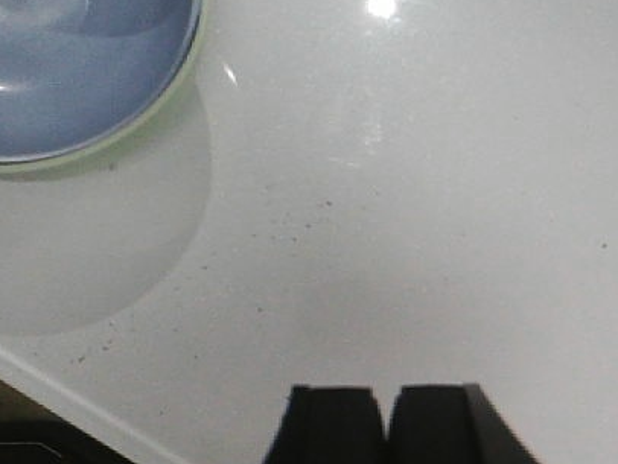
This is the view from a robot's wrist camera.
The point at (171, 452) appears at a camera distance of 29.0 centimetres.
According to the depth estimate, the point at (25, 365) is 30.0 centimetres from the camera.
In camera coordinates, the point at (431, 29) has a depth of 33.6 centimetres.
